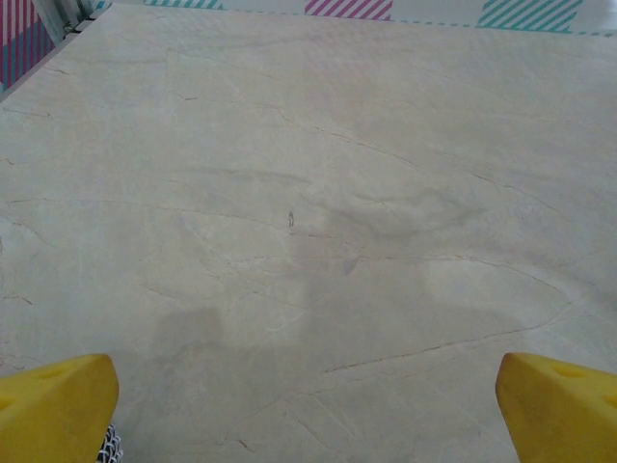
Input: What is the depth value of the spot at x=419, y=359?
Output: That's 16 cm.
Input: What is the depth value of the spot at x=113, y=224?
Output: That's 20 cm.
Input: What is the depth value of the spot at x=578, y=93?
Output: That's 28 cm.
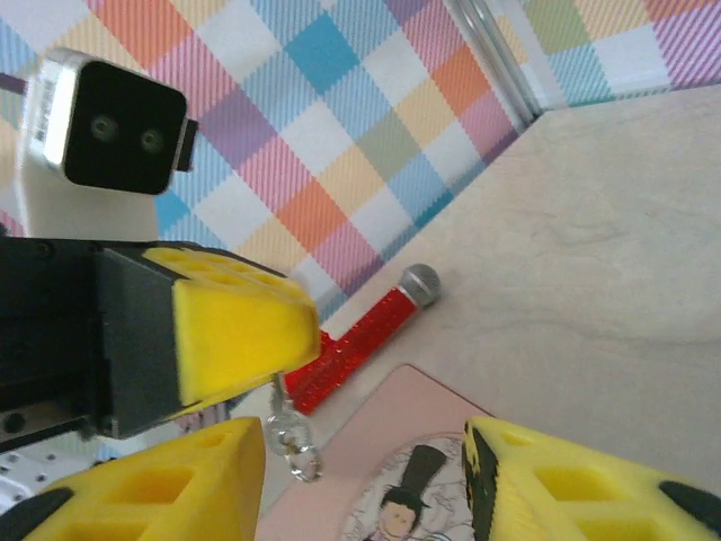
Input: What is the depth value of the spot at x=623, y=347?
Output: That's 33 cm.
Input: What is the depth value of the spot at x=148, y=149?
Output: That's 16 cm.
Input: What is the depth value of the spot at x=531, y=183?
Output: That's 59 cm.
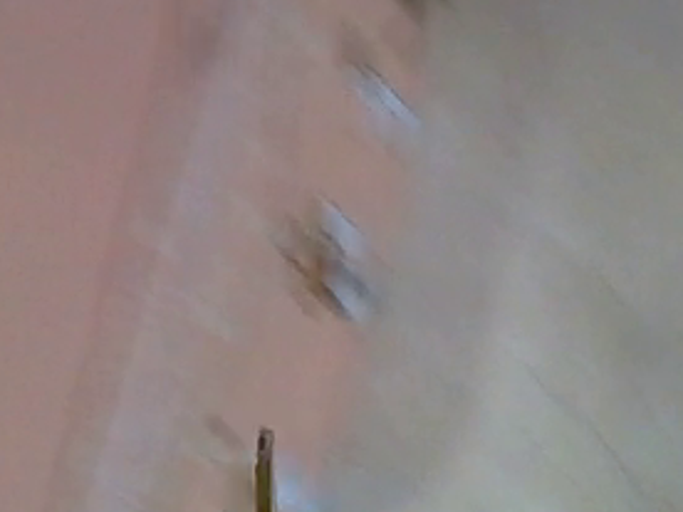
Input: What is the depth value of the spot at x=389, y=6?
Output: That's 20 cm.
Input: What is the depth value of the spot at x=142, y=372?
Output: That's 15 cm.
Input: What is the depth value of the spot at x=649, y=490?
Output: That's 19 cm.
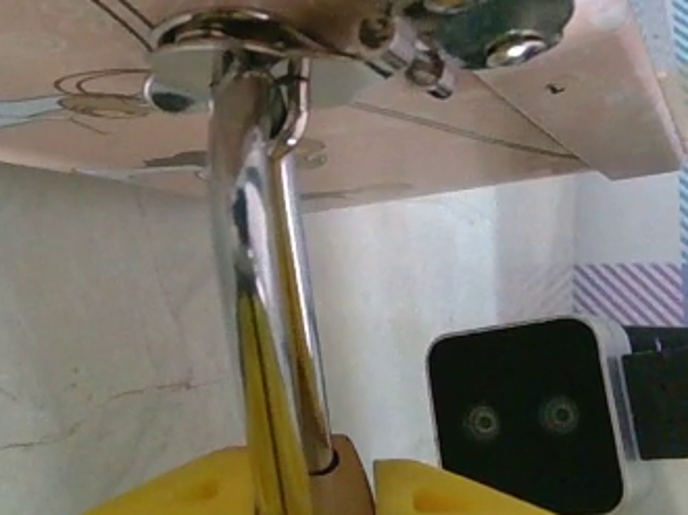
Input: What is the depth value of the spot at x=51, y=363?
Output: That's 15 cm.
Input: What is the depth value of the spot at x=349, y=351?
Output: That's 26 cm.
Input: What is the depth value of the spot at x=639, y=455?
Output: That's 18 cm.
